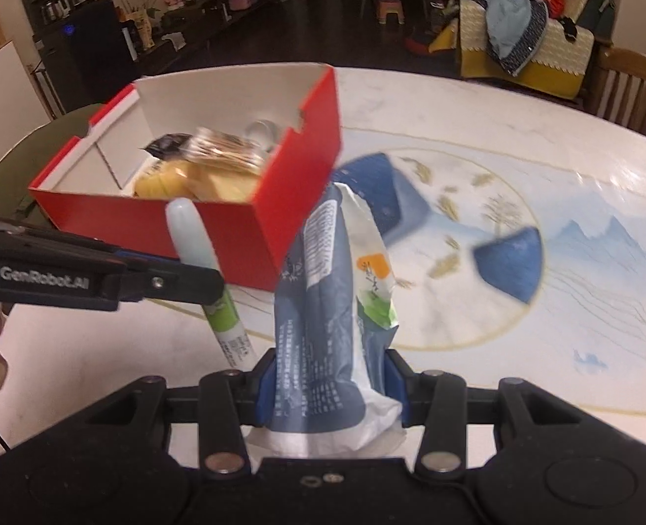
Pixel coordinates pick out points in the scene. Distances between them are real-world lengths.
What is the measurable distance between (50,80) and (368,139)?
232.3 cm

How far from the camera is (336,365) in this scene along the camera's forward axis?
0.100m

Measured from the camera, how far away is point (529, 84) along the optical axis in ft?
4.941

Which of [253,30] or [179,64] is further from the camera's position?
[253,30]

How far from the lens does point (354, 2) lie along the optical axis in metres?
3.192

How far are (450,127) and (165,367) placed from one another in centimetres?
42.2

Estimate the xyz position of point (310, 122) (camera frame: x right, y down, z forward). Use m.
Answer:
(-0.011, -0.122, 0.304)

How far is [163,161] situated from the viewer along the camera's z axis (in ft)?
1.201

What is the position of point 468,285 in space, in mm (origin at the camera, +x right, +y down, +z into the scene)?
(123, 19, 295)

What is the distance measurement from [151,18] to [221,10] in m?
0.829

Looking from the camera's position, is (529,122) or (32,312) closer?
(32,312)

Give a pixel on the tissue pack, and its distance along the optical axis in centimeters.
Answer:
(328, 309), 10.8 centimeters

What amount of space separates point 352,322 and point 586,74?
6.871ft

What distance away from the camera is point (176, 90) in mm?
405

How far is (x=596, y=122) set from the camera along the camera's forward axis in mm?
433

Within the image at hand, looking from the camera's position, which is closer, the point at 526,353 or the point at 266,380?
the point at 266,380

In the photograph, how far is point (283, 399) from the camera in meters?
0.105

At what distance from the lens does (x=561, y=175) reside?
0.366m
